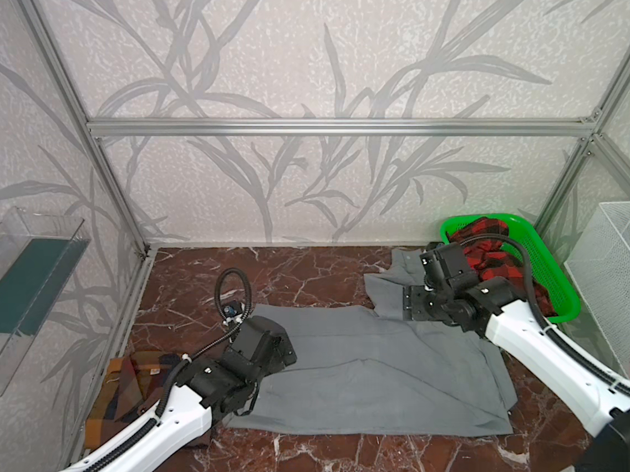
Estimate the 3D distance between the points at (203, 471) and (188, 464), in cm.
3.6
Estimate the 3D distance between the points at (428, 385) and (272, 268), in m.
0.55
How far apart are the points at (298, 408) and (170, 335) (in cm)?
39.3
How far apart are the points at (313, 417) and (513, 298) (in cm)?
51.9
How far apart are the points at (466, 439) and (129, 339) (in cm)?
84.4
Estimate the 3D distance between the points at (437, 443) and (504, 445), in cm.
14.2
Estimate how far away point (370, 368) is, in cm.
98.1
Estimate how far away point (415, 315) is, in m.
0.76
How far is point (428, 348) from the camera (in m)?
1.01
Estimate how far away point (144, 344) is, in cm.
103.8
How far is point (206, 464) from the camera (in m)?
0.85
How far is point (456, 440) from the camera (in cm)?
87.7
